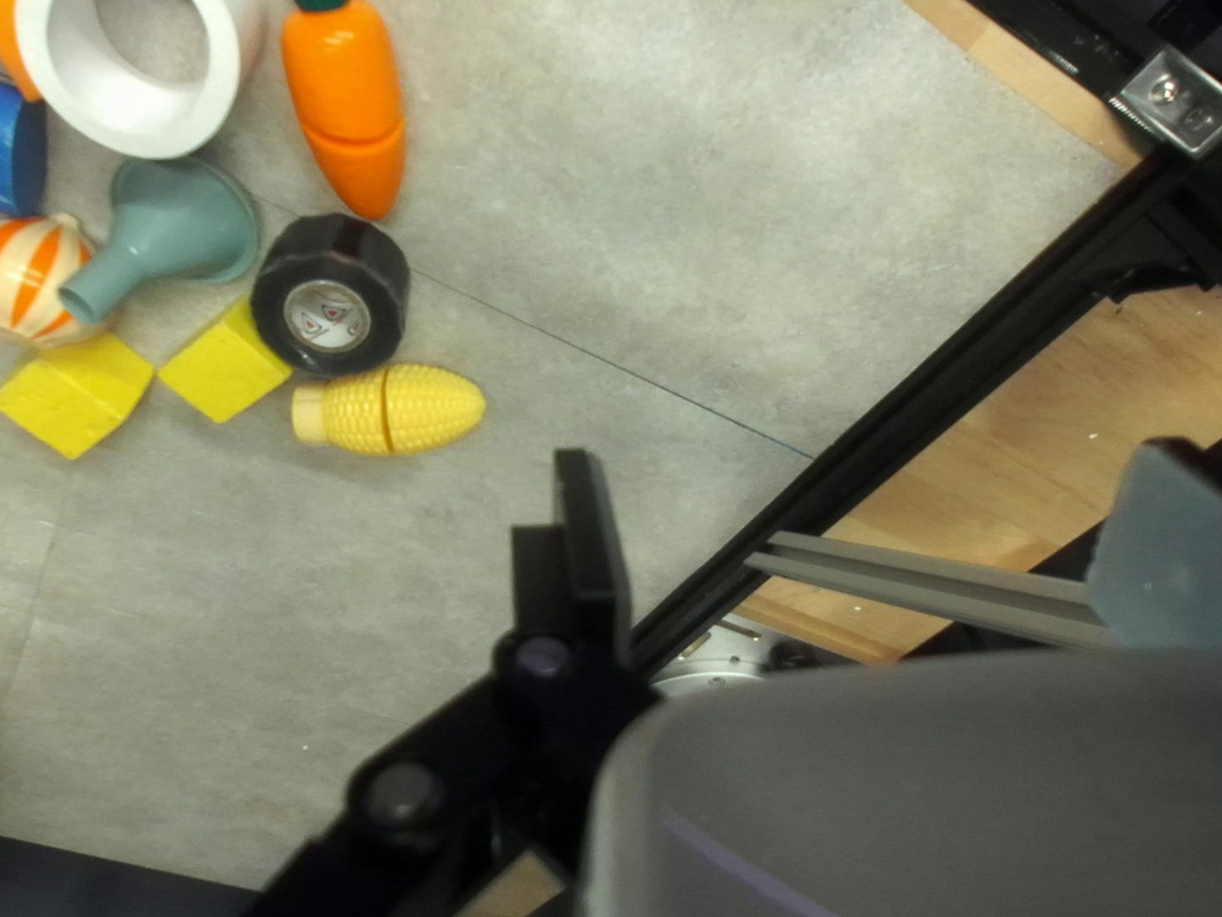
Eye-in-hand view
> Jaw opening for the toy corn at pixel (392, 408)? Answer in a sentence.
From the image, the width of the toy corn at pixel (392, 408) is estimated at 1.4 in.
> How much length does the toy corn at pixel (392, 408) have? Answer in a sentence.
From one end to the other, the toy corn at pixel (392, 408) is roughly 3.1 in.
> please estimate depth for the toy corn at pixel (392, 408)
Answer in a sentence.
Measured from the camera, the toy corn at pixel (392, 408) is 14.3 in away.
